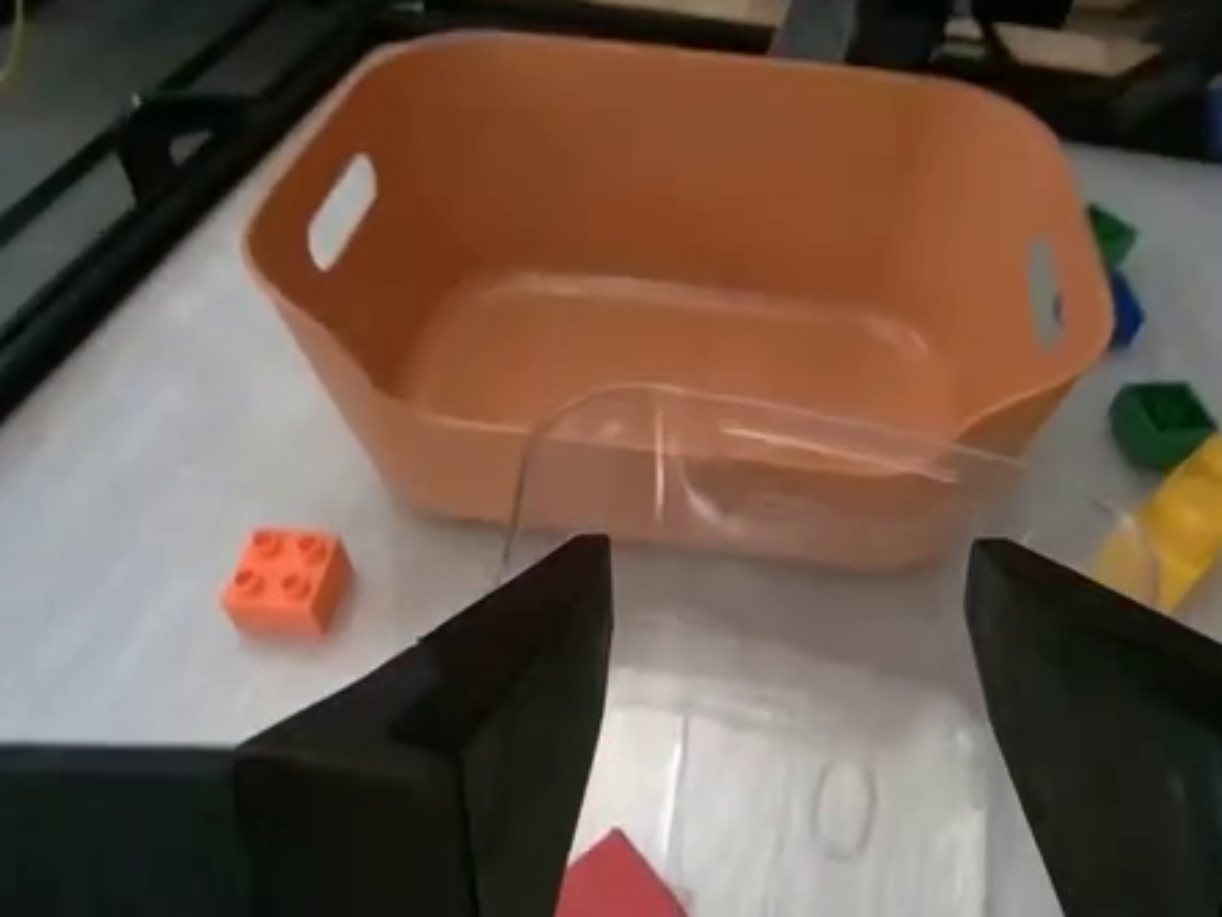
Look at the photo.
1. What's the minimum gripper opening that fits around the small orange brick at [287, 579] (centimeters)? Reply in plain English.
Width-wise, the small orange brick at [287, 579] comes in at 4.0 cm.
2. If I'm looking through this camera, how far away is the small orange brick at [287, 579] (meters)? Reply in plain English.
The small orange brick at [287, 579] is at a depth of 0.309 m.
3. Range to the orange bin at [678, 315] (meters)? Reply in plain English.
The orange bin at [678, 315] has a depth from the camera of 0.439 m.
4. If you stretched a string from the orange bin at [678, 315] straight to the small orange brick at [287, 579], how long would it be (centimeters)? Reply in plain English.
The segment joining the orange bin at [678, 315] and the small orange brick at [287, 579] has a length of 21.7 cm.
